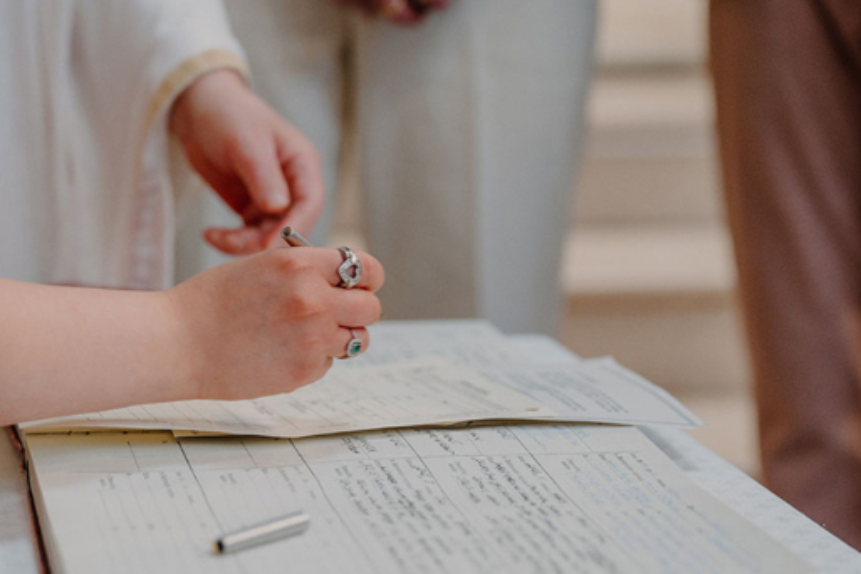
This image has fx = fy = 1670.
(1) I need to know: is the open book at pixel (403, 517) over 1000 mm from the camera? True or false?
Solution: false
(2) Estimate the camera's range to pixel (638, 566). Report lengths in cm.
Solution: Maybe 72.2 cm.
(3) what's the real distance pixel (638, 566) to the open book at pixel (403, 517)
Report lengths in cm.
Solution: Straight line: 11.3 cm.
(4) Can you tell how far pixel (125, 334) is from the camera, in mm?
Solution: Around 822 mm.
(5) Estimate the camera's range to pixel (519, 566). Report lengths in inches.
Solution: Pixel (519, 566) sits about 28.3 in away.
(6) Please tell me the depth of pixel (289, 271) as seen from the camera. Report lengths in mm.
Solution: About 854 mm from the camera.
